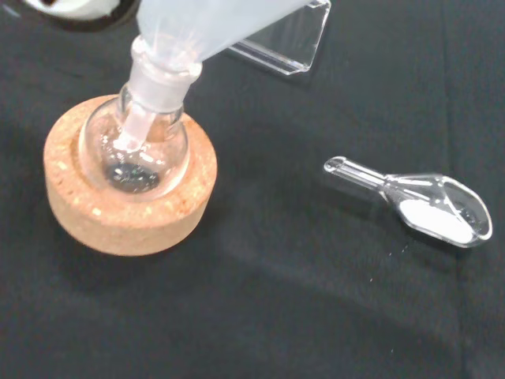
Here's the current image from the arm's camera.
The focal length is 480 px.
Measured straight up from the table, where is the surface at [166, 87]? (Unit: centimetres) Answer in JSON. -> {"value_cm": 8.1}
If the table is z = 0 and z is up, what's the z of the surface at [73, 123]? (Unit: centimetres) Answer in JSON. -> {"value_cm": 3.0}
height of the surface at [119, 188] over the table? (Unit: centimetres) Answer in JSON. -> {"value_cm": 3.0}
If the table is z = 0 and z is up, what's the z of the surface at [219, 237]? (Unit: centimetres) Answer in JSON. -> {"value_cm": 0.0}
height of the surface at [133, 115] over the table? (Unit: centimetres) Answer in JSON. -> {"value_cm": 6.3}
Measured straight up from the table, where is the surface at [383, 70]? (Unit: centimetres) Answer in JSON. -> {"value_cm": 0.0}
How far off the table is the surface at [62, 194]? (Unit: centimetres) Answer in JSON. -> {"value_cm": 2.9}
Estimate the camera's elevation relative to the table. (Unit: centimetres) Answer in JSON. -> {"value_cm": 21.6}
